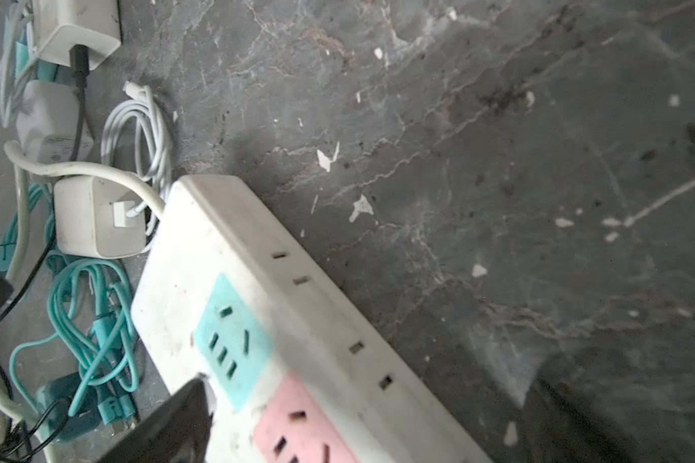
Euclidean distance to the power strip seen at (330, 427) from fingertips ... 16 millimetres
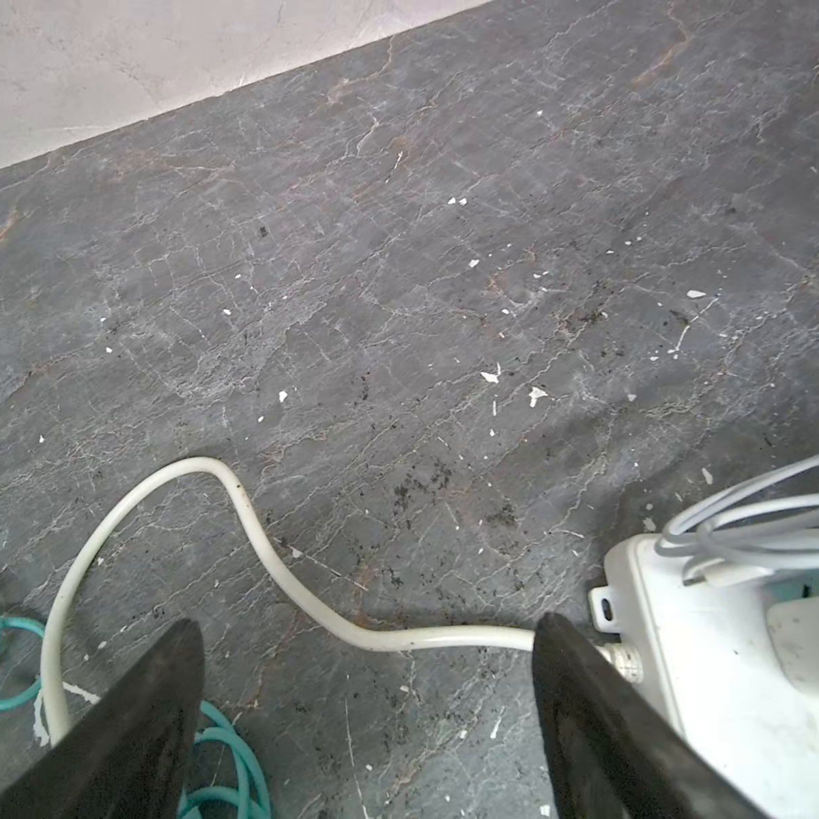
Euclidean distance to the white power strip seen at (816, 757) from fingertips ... 156 millimetres
